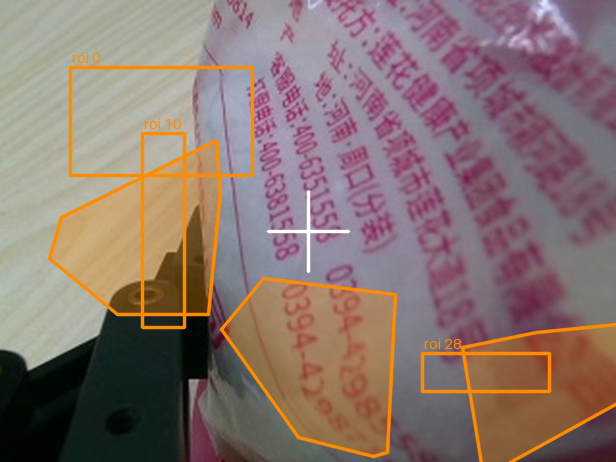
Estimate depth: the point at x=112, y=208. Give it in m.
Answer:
0.143 meters.
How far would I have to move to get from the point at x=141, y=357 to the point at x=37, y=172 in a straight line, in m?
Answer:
0.124 meters.
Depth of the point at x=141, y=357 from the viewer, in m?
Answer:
0.063 meters.
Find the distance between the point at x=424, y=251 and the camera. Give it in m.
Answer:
0.058 meters.
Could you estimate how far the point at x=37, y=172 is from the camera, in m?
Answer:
0.150 meters.
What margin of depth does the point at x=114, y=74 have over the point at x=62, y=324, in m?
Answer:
0.056 meters.
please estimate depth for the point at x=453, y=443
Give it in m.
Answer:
0.053 meters.
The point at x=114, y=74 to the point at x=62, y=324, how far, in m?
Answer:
0.114 meters.
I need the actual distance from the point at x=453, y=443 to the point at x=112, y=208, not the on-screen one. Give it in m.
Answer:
0.130 meters.
